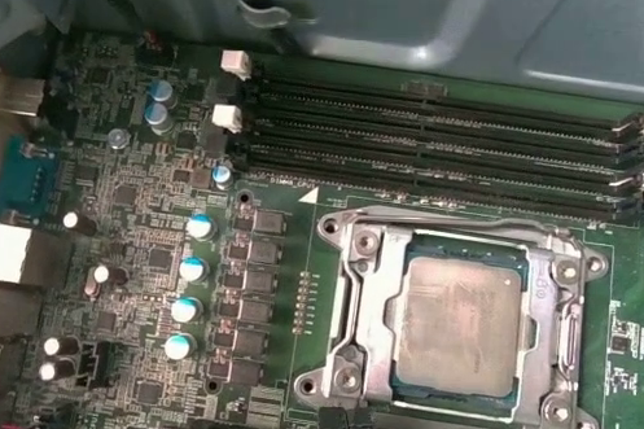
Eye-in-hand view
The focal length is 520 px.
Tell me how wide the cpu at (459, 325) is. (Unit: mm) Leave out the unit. 39
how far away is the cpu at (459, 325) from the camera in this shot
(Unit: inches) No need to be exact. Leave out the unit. 7
